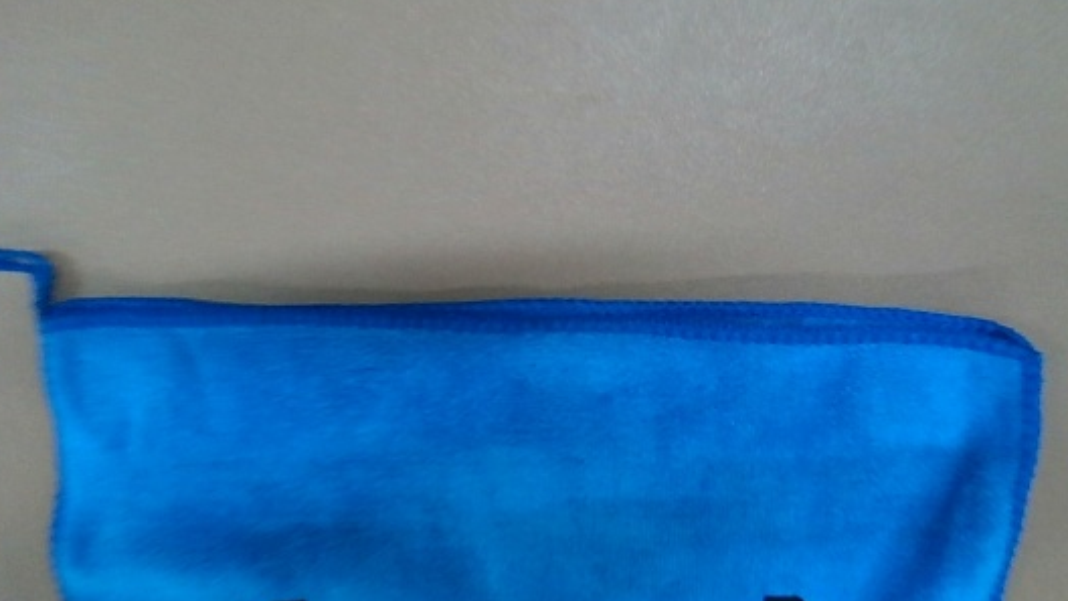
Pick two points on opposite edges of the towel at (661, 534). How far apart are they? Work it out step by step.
Physical size ≈ 29.3 cm
Opposite edges: (60, 495), (1013, 557)
Size in the image = √((1013 - 60)² + (557 - 495)²) = 955 px
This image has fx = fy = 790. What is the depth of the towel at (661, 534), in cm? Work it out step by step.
Depth = focal length · physical size / size in the image = 790 · 29.3 / 955 = 24.2 cm
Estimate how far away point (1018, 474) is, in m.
0.230
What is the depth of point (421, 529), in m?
0.244
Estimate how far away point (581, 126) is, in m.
0.220
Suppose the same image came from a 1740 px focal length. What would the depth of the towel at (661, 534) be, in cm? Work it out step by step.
Depth = focal length · physical size / size in the image = 1740 · 29.3 / 955 = 53.4 cm
